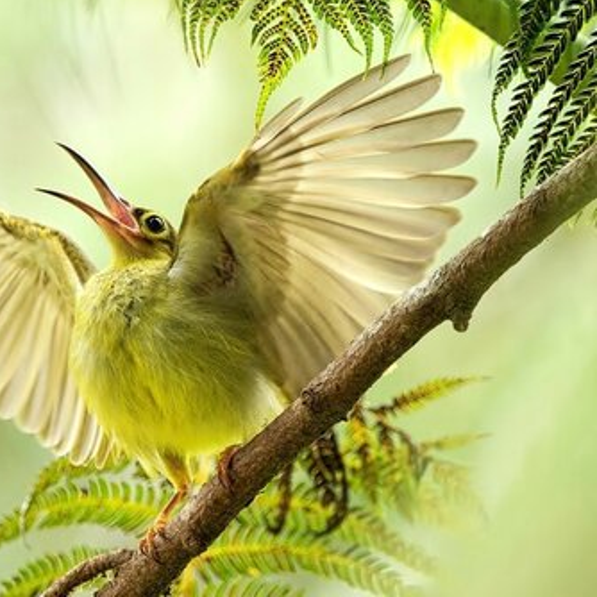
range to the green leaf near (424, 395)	60.4 cm.
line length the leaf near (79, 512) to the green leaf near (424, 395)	10.4 cm.
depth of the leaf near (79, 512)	64.2 cm.
